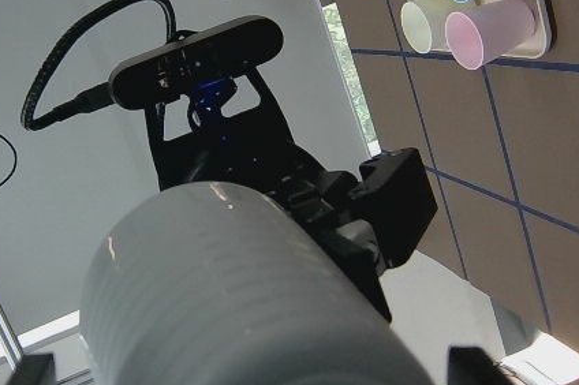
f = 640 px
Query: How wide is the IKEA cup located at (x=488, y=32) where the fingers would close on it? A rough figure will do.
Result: 67 mm
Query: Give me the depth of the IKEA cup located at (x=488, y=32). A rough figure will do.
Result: 759 mm
